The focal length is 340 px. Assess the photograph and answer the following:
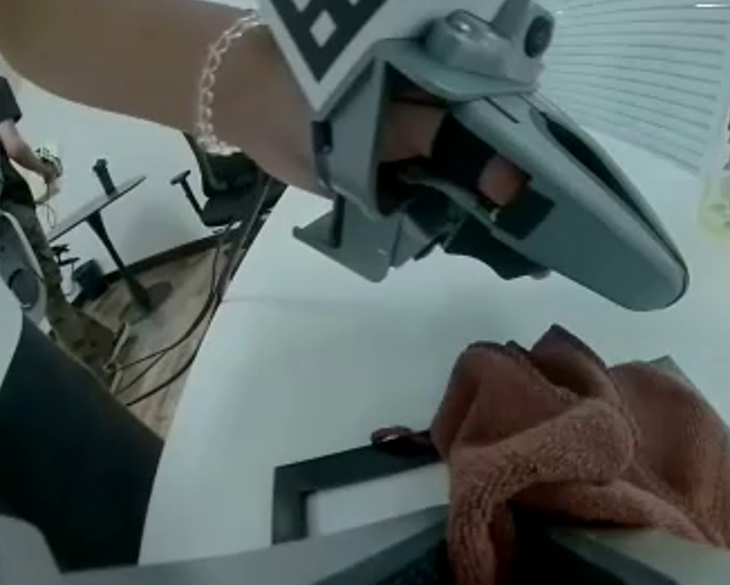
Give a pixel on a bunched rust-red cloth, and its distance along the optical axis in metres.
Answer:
[565, 435], 0.075 metres

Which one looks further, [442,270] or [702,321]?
[442,270]

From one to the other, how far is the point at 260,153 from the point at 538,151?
119 mm

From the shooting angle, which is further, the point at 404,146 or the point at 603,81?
the point at 603,81

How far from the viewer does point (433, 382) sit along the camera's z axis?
0.576 feet

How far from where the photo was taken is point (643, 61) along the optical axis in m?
0.37

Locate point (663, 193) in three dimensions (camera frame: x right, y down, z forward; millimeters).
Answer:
(334, -134, 290)

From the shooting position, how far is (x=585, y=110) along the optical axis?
569 millimetres

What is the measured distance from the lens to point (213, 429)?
197mm

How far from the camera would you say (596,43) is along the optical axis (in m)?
0.48

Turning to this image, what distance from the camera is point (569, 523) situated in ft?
0.21

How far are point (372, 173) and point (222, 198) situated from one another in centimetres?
202.6

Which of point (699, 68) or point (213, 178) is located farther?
point (213, 178)

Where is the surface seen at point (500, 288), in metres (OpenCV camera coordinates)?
(0.093, -0.005, 0.224)

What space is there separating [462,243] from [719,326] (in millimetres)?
179

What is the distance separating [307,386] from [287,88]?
149 mm

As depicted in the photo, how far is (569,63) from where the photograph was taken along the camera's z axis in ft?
1.91

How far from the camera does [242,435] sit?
18.7 centimetres
